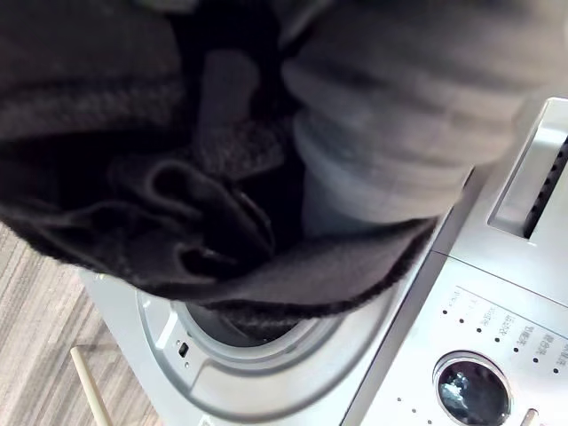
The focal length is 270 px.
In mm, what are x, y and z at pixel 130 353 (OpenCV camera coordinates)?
(-245, 202, 408)

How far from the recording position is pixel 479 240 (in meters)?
0.20

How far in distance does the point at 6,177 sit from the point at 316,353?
0.27m

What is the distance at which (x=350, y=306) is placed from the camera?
92 millimetres

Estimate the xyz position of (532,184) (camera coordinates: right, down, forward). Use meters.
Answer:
(0.174, -0.026, 0.191)

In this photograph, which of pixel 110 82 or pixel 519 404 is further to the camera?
pixel 519 404

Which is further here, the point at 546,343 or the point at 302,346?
the point at 302,346

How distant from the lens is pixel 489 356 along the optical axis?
18.4 centimetres

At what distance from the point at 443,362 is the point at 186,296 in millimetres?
205

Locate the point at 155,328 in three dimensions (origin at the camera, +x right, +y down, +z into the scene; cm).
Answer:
(-19.6, 15.6, 38.8)

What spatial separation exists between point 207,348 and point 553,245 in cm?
35.4

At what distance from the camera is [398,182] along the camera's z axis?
0.06m

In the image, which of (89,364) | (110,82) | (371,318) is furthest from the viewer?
(89,364)

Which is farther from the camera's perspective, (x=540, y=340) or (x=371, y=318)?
(x=371, y=318)

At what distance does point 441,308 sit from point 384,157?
194 millimetres

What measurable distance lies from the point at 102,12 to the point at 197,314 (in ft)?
1.19

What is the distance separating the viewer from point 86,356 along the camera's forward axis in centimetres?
70.9

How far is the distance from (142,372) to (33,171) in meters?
0.42

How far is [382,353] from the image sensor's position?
22.7cm

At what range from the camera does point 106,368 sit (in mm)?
763

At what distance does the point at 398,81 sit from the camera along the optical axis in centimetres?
5.0

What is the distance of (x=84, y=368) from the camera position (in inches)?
27.47

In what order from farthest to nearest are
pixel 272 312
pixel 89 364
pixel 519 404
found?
1. pixel 89 364
2. pixel 519 404
3. pixel 272 312
